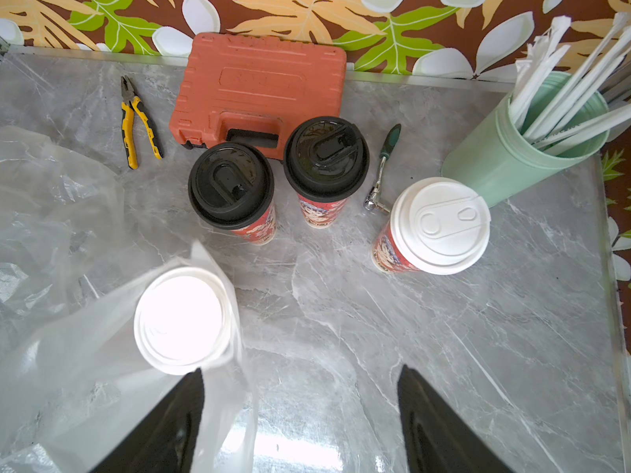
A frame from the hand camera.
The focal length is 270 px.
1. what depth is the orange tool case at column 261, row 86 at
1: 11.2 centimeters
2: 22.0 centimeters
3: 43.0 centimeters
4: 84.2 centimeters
3: 43.0 centimeters
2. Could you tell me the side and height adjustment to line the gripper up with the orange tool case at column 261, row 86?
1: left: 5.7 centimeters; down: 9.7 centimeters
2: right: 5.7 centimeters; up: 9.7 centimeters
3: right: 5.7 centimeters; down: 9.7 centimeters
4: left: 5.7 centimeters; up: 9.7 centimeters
4: left: 5.7 centimeters; up: 9.7 centimeters
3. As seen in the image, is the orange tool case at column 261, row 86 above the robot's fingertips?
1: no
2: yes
2: yes
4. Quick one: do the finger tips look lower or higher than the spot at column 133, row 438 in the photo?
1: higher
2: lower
1: higher
